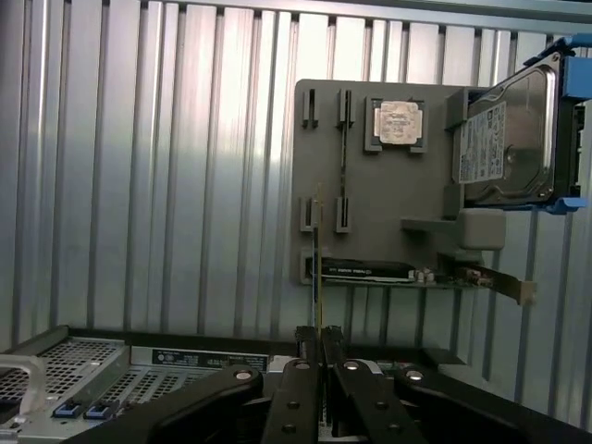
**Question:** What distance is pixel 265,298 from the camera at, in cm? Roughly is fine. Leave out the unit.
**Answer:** 39

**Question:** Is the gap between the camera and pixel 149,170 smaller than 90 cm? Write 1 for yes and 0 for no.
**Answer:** 1

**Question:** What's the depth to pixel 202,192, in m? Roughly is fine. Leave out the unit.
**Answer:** 0.39

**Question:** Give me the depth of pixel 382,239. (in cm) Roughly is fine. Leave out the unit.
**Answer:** 38

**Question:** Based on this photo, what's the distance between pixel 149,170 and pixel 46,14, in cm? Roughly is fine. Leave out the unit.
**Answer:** 20

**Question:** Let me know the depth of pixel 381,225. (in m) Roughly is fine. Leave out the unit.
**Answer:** 0.38

